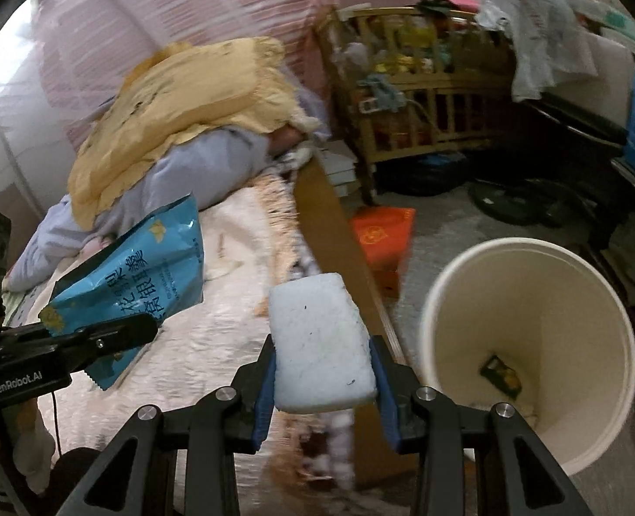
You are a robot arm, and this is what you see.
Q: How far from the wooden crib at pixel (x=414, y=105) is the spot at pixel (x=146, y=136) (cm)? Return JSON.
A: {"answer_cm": 88.7}
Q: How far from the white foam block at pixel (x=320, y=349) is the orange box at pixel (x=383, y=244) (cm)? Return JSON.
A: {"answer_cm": 73.9}
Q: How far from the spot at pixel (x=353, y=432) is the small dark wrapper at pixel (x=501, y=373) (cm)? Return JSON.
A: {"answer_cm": 34.6}
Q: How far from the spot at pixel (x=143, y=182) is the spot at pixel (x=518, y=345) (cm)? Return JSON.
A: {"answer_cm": 78.1}
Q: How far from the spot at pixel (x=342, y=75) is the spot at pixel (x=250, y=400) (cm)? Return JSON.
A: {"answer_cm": 108.2}
